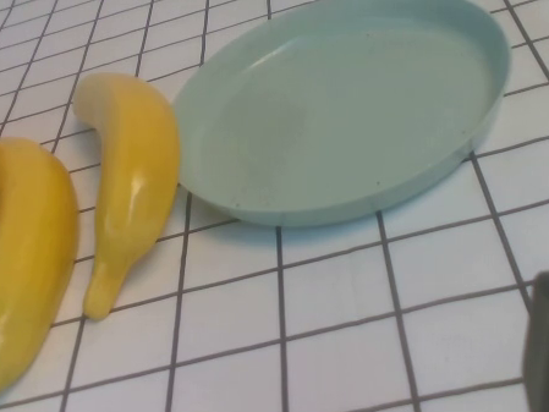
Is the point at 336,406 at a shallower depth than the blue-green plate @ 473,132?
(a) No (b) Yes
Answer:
b
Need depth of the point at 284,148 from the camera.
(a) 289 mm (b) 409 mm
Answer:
b
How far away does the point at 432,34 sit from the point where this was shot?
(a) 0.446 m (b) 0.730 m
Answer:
a
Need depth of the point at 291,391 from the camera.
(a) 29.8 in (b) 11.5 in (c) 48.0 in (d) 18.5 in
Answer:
b
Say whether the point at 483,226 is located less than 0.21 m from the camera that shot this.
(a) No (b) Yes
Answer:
a
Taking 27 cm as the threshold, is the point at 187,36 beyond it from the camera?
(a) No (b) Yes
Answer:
b
